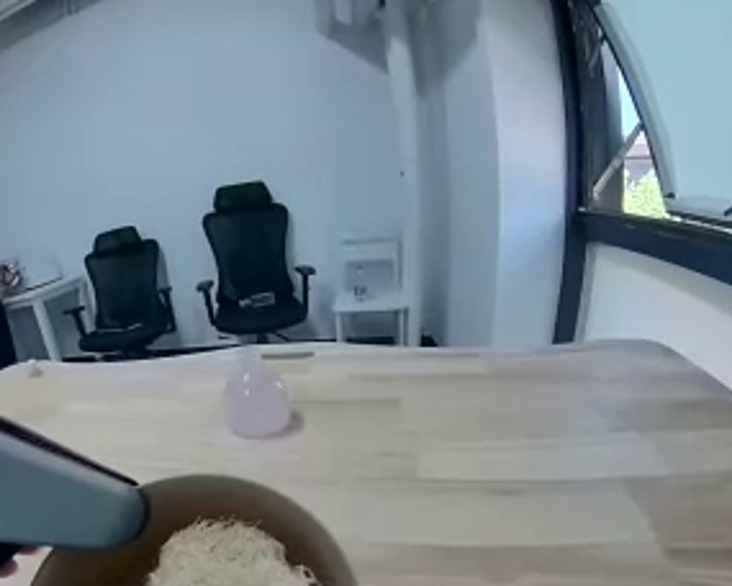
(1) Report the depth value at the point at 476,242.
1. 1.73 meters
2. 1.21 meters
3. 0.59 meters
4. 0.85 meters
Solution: 1.
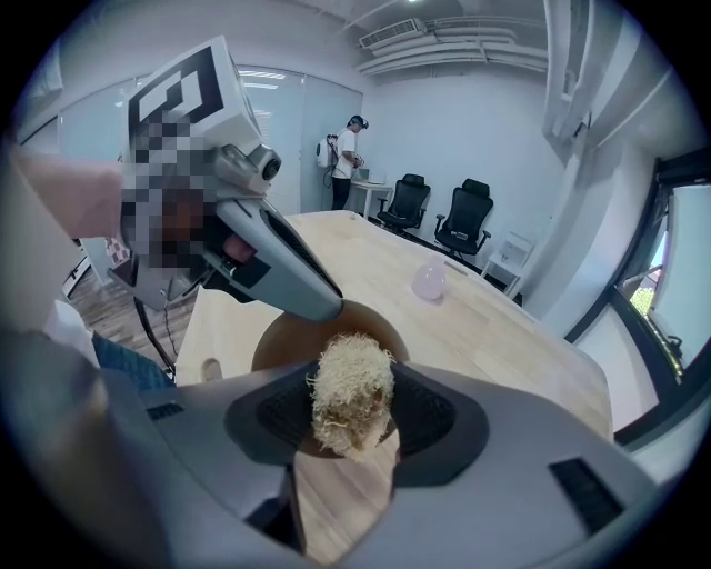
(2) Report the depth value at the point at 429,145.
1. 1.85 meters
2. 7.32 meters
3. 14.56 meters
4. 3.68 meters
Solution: 1.
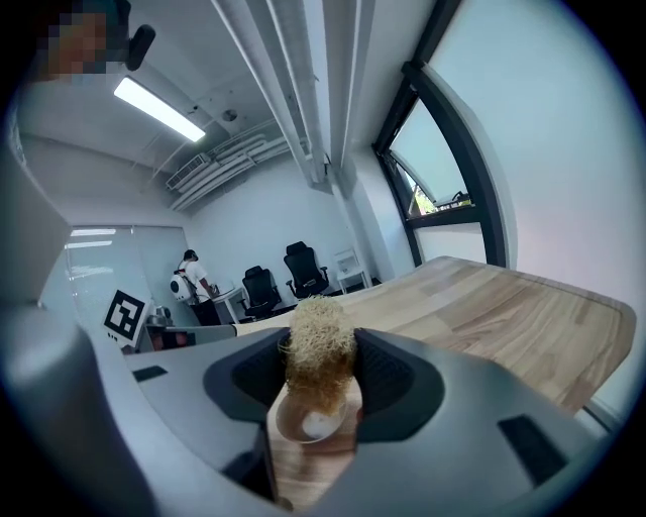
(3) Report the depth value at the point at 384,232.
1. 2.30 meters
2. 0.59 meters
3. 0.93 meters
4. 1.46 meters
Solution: 4.
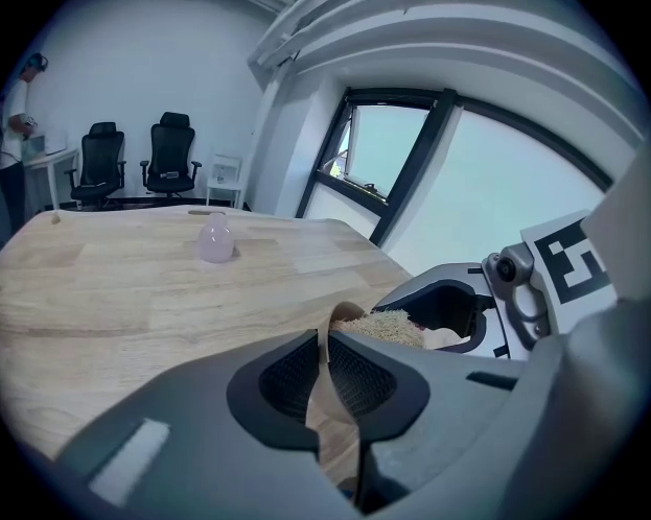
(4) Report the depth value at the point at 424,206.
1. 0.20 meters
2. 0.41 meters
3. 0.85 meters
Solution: 3.
